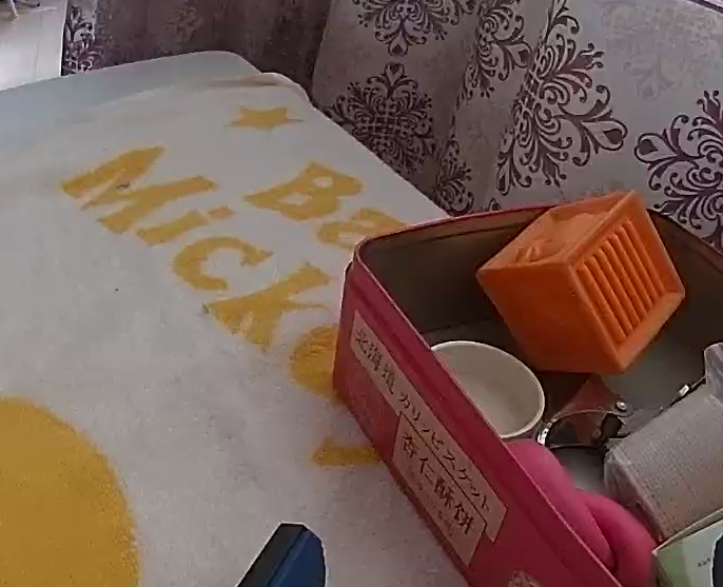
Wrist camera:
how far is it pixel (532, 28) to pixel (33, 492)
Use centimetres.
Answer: Approximately 42.9cm.
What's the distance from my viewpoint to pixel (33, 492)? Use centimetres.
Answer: Approximately 20.3cm.
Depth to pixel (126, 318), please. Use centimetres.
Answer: Approximately 28.2cm.
